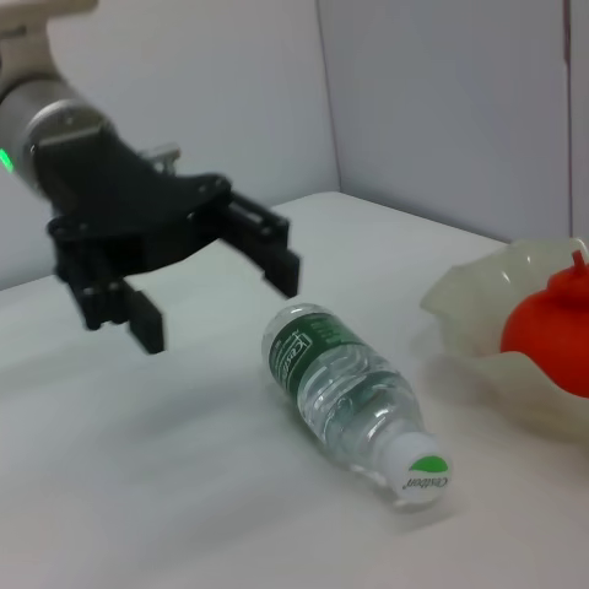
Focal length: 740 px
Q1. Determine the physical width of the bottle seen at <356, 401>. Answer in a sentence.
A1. Width-wise, the bottle seen at <356, 401> comes in at 0.058 m.

